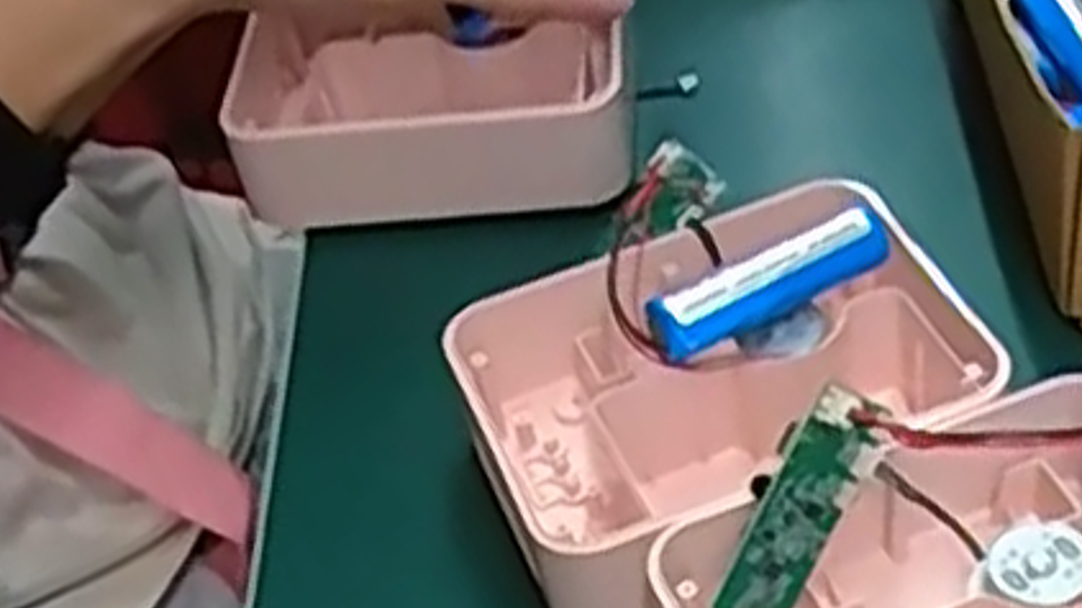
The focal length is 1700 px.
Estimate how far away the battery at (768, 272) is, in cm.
44.8
